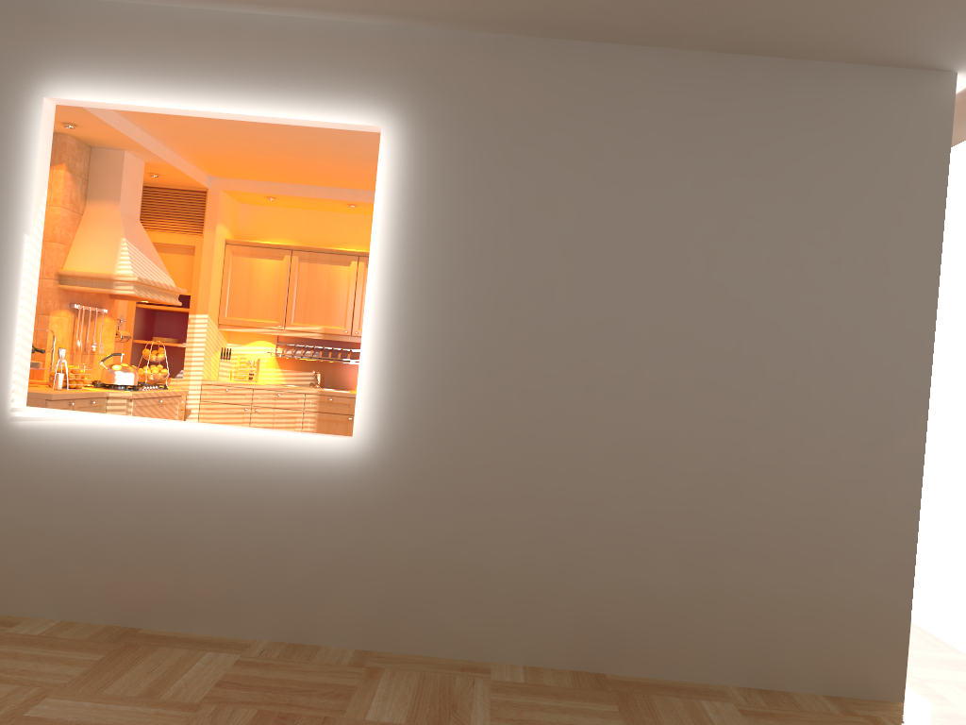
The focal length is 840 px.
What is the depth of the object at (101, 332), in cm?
637.9
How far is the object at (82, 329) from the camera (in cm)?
607.7
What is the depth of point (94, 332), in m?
6.25
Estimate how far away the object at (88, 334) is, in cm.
617.8
